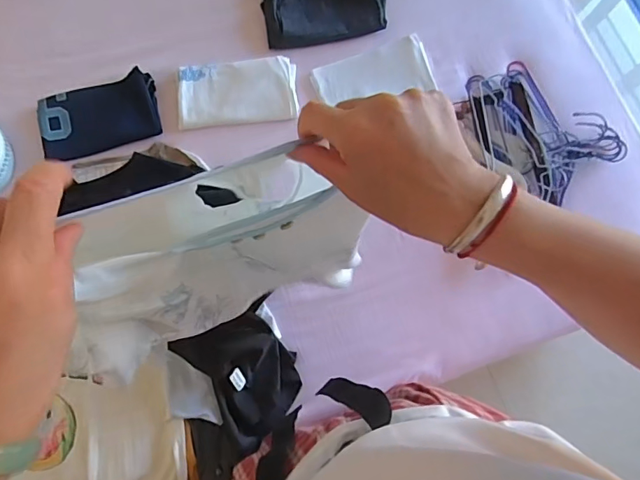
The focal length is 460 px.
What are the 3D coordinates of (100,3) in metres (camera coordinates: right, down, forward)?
(-0.495, -0.532, 1.016)

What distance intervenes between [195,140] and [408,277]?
51.1 centimetres

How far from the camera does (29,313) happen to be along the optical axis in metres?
0.188

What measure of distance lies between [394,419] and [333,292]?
49.0 cm

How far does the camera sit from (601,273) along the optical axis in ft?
0.912

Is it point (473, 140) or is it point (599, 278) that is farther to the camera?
point (473, 140)

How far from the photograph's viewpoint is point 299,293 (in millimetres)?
898

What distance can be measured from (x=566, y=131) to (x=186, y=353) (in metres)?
0.857

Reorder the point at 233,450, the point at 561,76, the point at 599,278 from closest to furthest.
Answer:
the point at 599,278, the point at 233,450, the point at 561,76

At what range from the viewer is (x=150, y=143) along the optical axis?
37.12 inches

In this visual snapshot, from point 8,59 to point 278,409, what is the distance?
94.8 cm

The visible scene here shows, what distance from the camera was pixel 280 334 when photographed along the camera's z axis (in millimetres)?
869

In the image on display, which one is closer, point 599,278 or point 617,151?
point 599,278

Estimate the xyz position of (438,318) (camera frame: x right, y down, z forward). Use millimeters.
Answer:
(222, 147, 873)

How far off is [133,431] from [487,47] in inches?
42.00

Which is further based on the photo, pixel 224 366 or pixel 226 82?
pixel 226 82

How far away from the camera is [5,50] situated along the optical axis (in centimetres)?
99.4

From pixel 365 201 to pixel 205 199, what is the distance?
13.42 inches

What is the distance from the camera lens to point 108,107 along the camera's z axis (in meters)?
0.938

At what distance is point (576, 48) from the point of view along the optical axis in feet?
3.318

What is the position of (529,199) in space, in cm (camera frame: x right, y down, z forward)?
(12.6, -2.4, 28.3)

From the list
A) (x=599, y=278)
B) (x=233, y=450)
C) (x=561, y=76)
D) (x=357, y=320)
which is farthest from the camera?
(x=561, y=76)

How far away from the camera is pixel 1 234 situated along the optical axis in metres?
0.187
